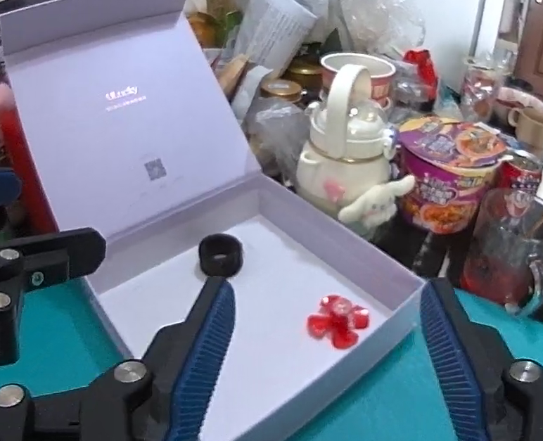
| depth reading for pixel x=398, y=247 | 19.0in. |
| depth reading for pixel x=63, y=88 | 15.2in. |
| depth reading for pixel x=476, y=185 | 17.7in. |
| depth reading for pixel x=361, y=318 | 14.5in. |
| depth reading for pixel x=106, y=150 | 15.5in. |
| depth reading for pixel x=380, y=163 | 16.3in. |
